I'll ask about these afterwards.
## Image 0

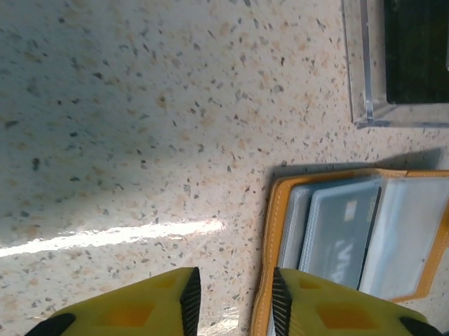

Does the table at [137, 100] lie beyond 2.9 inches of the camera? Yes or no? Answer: Yes
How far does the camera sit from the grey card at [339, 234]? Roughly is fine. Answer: Approximately 7 inches
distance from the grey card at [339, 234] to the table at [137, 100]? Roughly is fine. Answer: Approximately 5 inches
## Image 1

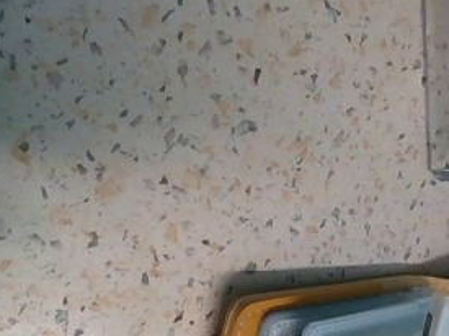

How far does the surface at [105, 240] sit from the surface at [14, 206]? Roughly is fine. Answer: Approximately 1 inch
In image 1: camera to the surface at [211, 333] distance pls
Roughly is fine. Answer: Approximately 6 inches
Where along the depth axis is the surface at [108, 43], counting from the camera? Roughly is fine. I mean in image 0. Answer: Approximately 4 inches
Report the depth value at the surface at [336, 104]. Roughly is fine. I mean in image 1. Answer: Approximately 7 inches
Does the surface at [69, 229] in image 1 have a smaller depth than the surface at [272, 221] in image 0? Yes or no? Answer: Yes
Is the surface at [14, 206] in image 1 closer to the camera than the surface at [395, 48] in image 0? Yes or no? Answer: Yes
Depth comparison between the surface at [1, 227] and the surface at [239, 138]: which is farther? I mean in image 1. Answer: The surface at [239, 138]
